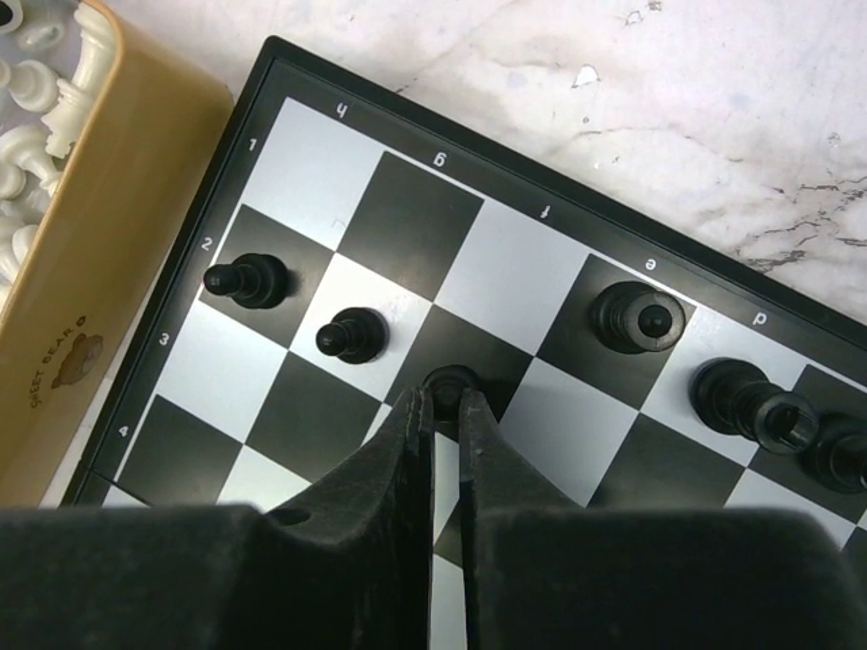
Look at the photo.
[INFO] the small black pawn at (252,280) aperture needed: 1.5 centimetres
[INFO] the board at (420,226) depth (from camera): 16.3 centimetres
